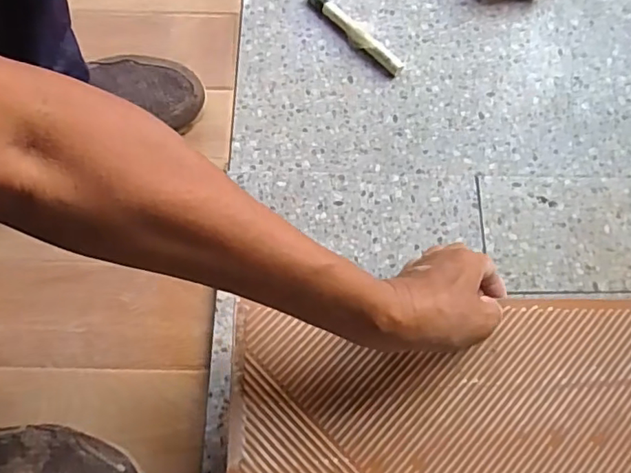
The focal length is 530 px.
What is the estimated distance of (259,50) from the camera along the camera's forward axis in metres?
0.605

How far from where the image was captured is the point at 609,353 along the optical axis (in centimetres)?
46.3

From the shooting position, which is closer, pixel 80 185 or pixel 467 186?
pixel 80 185

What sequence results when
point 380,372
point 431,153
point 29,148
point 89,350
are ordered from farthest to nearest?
1. point 431,153
2. point 89,350
3. point 380,372
4. point 29,148

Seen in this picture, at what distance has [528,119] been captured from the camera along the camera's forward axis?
582mm

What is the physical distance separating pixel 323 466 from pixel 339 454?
1.5 centimetres

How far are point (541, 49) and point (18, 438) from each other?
0.650m

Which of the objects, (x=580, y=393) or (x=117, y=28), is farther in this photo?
(x=117, y=28)

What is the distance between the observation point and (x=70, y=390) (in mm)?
508

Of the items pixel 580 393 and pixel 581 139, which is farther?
pixel 581 139

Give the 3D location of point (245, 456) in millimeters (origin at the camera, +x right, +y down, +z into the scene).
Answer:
(-53, 168, 422)

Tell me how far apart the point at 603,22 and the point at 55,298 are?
2.234ft

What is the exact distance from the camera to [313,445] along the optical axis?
0.427 m

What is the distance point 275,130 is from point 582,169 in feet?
1.090

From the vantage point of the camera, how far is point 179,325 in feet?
1.721

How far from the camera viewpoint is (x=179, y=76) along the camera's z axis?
0.553 metres

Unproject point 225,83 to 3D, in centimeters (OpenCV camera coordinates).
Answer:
(-10.1, -17.3, 59.3)

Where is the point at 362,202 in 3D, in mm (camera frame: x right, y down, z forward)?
(49, -35, 546)

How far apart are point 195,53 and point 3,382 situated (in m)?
0.389

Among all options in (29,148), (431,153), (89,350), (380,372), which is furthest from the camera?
(431,153)

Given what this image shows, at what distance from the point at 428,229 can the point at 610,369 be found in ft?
0.652

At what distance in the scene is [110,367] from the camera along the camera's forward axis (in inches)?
20.19

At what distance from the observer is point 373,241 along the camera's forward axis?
0.535m
